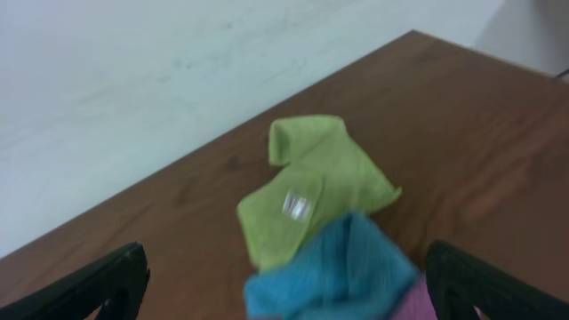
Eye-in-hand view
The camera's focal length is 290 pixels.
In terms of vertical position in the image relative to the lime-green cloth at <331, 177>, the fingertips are further down.
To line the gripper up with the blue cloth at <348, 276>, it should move 6 centimeters right and 15 centimeters down.
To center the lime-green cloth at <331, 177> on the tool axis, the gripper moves 6 centimeters right and 9 centimeters down.
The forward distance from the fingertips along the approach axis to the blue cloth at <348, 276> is 13 centimeters.
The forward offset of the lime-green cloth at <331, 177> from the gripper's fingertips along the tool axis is 24 centimeters.
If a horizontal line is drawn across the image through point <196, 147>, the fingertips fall below it.
